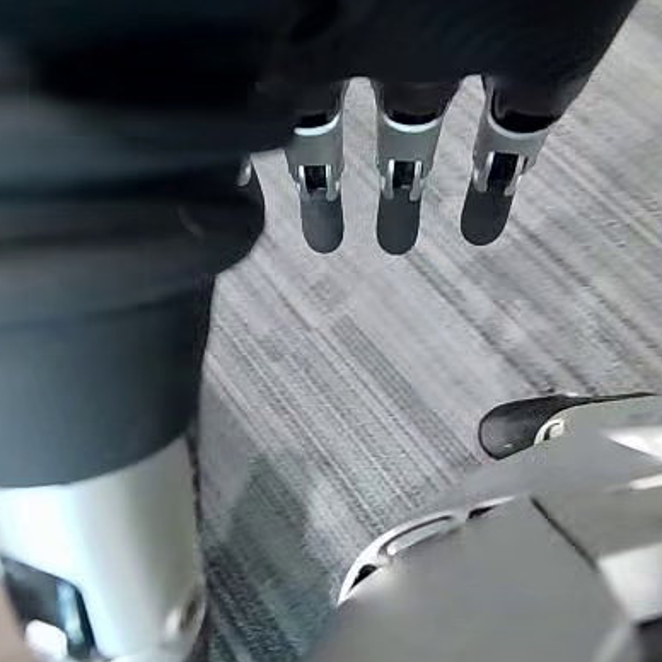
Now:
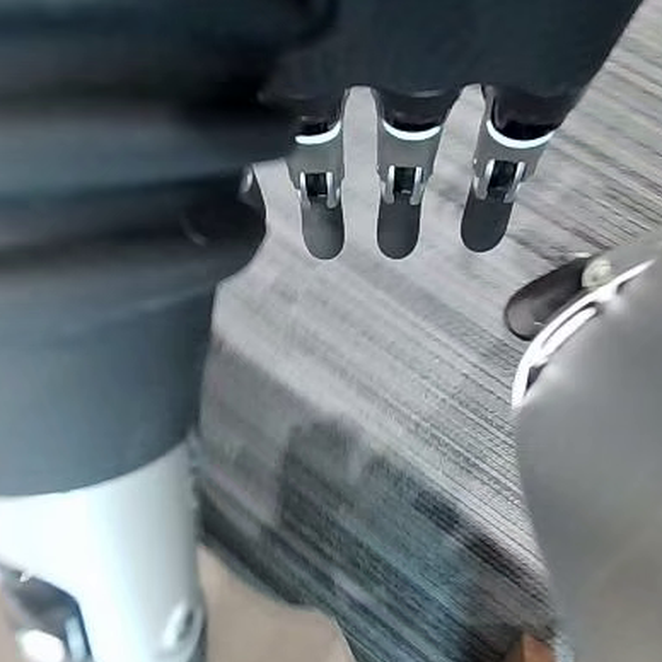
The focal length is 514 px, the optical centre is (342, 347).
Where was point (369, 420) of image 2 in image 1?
[320, 498]
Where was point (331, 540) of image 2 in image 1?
[253, 610]
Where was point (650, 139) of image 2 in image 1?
[655, 295]
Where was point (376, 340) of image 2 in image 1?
[348, 419]
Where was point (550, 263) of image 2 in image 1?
[533, 389]
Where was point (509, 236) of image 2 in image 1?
[499, 352]
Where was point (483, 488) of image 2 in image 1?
hidden
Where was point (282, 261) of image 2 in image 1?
[277, 318]
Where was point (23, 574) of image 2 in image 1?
on the gripper
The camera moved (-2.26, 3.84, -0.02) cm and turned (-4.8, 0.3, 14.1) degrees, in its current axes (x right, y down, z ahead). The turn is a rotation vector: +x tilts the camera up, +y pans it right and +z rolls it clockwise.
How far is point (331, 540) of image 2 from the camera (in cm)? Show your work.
Same point in image 1: (253, 610)
Lens distortion: small
Without the rotation = (253, 610) rotated by (4.8, -0.3, -14.1) degrees = (313, 572)
Disparity in y = 572 - 540 = 32 px
Pixels from centre = 572 - 347 = 225 px
Depth = (focal length * move down - pixels from centre * move ahead) / disparity = (514 * 3.84 - 225 * (-0.02)) / 32 = (1973.76 - (-4.5)) / 32 = 1978.26 / 32 = 61.8 cm
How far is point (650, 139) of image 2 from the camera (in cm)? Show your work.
Same point in image 1: (655, 295)
Lens distortion: small
Without the rotation = (655, 295) rotated by (4.8, -0.3, -14.1) degrees = (629, 176)
Disparity in y = 176 - 139 = 37 px
Pixels from centre = 176 - 347 = -171 px
Depth = (focal length * move down - pixels from centre * move ahead) / disparity = (514 * 3.84 - (-171) * (-0.02)) / 37 = (1973.76 - 3.42) / 37 = 1970.34 / 37 = 53.3 cm
